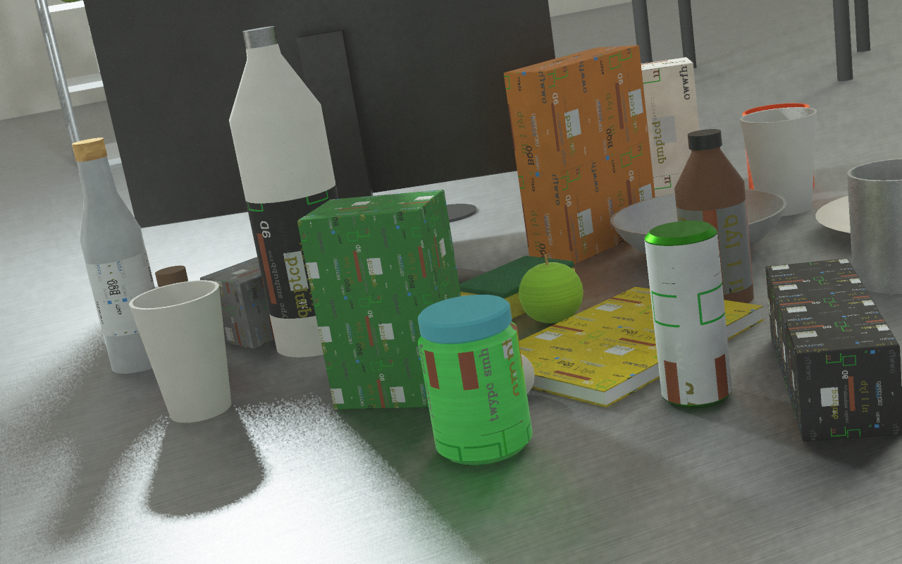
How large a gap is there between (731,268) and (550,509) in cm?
39.3

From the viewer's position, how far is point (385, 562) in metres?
0.72

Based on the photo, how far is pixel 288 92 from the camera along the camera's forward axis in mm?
1065

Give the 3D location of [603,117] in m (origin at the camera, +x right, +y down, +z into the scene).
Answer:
(0.170, -0.184, 1.290)

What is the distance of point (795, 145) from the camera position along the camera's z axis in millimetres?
1307

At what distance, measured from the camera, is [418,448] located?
876 mm

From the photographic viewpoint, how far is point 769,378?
2.953ft

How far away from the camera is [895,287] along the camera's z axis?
1035mm

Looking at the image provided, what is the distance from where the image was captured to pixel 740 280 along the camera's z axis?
106.1cm

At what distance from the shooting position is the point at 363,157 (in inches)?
56.05

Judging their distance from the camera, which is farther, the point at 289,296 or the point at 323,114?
the point at 323,114

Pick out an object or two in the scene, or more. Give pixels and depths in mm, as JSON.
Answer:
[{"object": "bottle", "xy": [719, 206], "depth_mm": 1038}]

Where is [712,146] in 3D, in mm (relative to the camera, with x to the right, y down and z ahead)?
(235, -122, 1040)

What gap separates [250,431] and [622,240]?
551 millimetres

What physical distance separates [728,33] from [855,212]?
7.617ft

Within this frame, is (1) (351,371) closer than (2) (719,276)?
No

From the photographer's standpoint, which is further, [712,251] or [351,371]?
[351,371]

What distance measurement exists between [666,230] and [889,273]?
298mm
